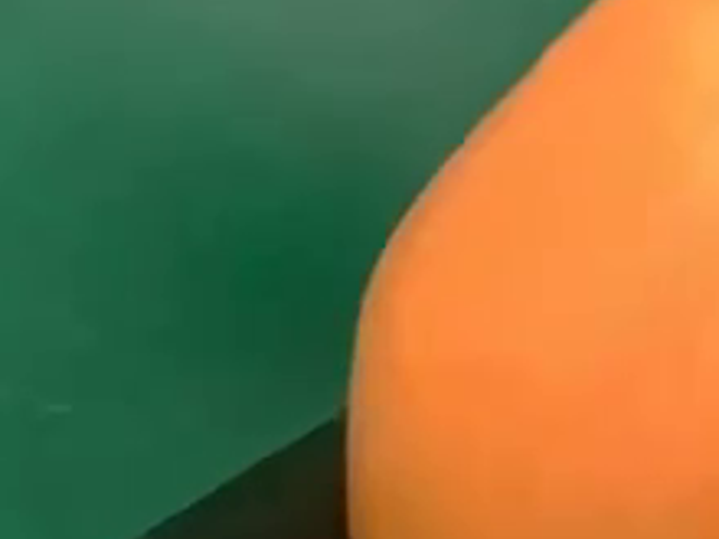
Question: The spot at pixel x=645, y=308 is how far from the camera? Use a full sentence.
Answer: The spot at pixel x=645, y=308 lies at roughly 2.7 inches from the camera.

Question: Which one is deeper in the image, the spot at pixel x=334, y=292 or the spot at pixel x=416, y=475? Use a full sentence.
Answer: Checking the spot at pixel x=416, y=475 against the spot at pixel x=334, y=292, the farther from the camera turns out to be the spot at pixel x=334, y=292.

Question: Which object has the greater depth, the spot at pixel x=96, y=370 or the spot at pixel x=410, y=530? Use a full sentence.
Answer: Seen from the camera, of the spot at pixel x=96, y=370 and the spot at pixel x=410, y=530 the further one is the spot at pixel x=96, y=370.

